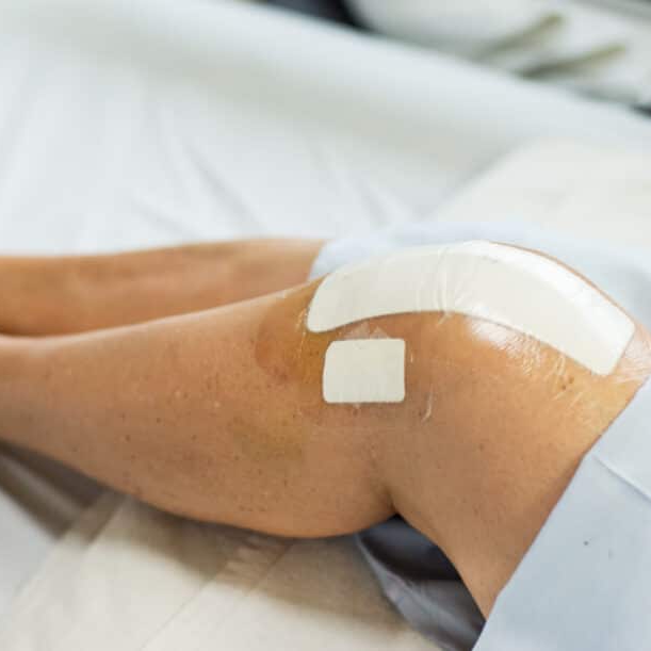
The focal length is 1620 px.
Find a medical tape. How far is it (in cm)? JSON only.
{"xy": [469, 293], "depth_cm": 95.2}
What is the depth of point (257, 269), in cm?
115.4
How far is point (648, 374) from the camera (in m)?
0.93
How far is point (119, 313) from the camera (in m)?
1.20
